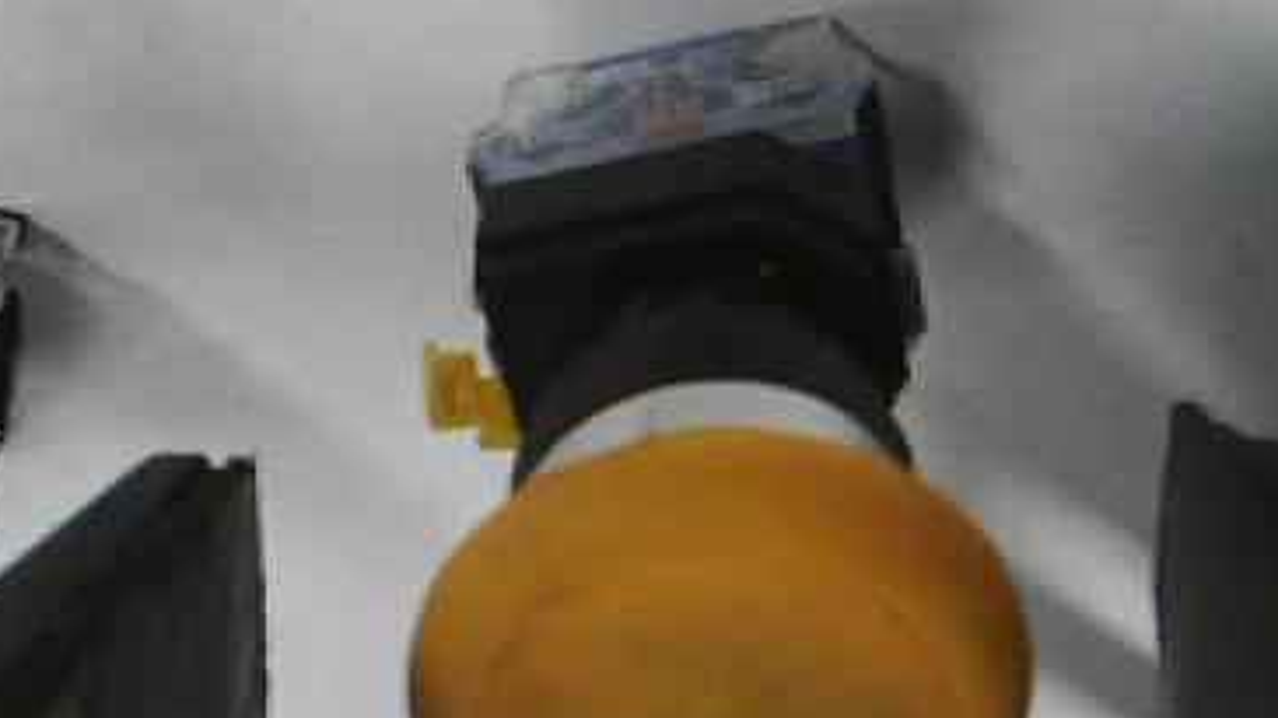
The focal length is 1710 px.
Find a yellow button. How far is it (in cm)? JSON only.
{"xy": [723, 667], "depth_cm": 10.1}
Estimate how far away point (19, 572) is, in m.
0.094
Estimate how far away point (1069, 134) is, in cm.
17.1
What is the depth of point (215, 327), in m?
0.177
